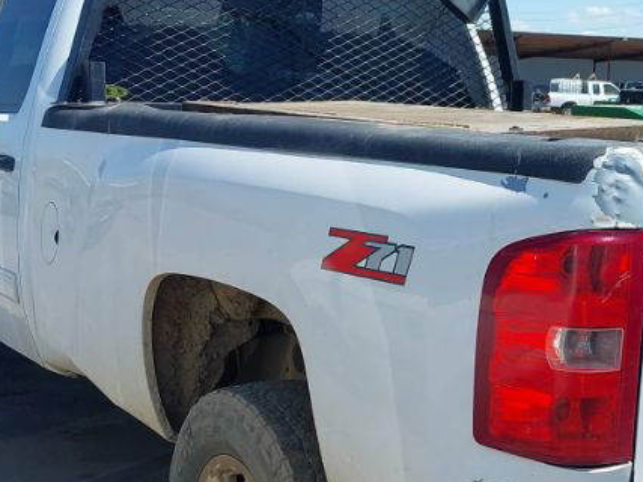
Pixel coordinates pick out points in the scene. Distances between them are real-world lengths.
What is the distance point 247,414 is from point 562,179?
119cm

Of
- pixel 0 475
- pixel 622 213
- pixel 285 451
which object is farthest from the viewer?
pixel 0 475

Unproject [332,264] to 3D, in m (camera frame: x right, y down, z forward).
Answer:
(0.03, 0.05, 2.86)

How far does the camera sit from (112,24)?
489 centimetres

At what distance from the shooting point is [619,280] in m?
2.32

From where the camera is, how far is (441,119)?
404 cm

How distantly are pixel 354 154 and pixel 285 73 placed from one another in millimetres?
2362

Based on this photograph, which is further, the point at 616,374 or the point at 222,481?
the point at 222,481

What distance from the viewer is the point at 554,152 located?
7.92ft

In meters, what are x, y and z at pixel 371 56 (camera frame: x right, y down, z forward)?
(0.22, -0.79, 5.44)

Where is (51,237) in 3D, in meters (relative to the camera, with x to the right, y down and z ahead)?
(-0.88, -0.01, 4.35)

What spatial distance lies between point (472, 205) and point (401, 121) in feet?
3.98

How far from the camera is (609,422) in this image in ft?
7.77

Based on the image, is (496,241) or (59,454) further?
(59,454)

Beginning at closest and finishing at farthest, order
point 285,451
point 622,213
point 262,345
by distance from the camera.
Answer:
1. point 622,213
2. point 285,451
3. point 262,345

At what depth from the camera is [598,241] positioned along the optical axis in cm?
231

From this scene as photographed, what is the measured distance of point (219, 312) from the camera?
12.5 feet

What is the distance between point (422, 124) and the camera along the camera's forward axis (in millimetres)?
3640

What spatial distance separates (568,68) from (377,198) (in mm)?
47354

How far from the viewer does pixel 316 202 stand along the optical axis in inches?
117

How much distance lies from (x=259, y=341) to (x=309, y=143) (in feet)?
3.58

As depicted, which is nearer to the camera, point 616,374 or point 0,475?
point 616,374

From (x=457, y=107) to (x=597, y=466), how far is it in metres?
3.28
